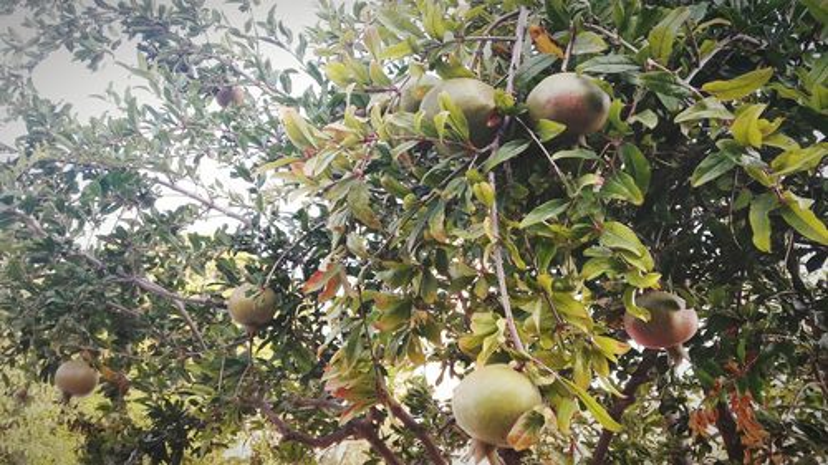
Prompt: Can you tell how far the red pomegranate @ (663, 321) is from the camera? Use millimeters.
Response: 893

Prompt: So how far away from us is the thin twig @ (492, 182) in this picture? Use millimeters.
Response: 658

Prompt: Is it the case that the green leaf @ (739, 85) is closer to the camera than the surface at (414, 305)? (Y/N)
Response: Y

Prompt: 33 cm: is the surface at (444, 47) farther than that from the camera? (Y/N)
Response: Y

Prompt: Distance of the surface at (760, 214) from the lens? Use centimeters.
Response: 63

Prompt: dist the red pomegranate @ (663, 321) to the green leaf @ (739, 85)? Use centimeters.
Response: 34

